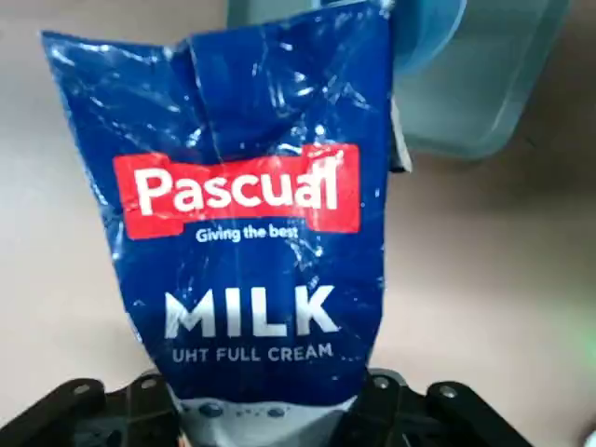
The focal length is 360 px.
> Where in the image do you see the blue foil milk bag, and how far from the camera (in centimeters)?
252,206, 7.7 centimetres
> Pixel 293,174 — depth, in centimeters?
7.4
> Quick one: depth of pixel 436,222, in centimeters?
36.3
